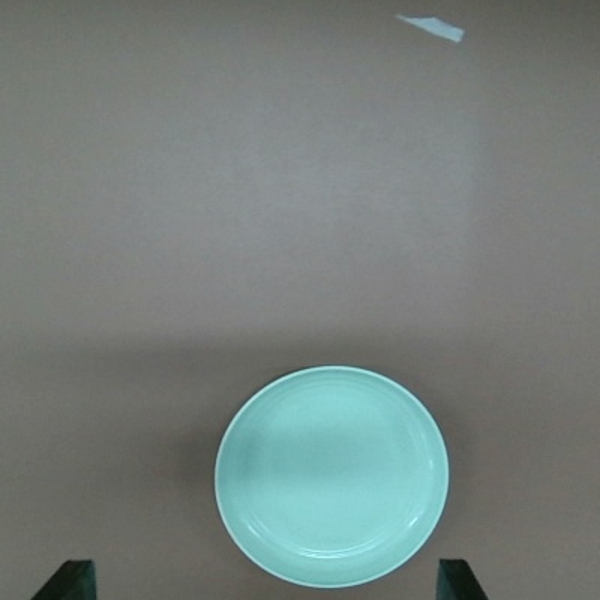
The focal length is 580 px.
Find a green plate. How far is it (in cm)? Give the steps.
Pixel: (335, 470)
Edges: (216, 477), (447, 477)
Apparent span = 447 − 216 = 231 px
Physical span ≈ 19.6 cm
Distance = focal length × physical span / apparent span = 580 × 19.6 / 231 = 49.2 cm
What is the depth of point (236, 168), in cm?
46.8
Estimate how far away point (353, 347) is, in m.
0.50
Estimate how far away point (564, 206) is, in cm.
48.6
